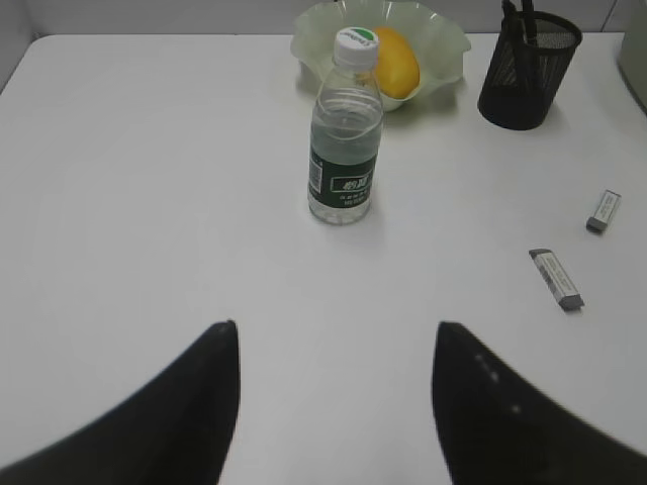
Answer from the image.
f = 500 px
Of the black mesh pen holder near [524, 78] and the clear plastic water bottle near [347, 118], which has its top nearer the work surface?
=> black mesh pen holder
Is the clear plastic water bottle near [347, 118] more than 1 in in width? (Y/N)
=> Y
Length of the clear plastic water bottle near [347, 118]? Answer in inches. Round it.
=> 7
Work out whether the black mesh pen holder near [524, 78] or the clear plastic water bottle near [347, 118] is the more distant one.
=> black mesh pen holder
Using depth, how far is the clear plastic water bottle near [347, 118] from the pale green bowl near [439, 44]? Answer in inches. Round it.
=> 12
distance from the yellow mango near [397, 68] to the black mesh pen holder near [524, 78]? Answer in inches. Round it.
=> 5
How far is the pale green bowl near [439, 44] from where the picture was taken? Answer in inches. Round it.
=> 24
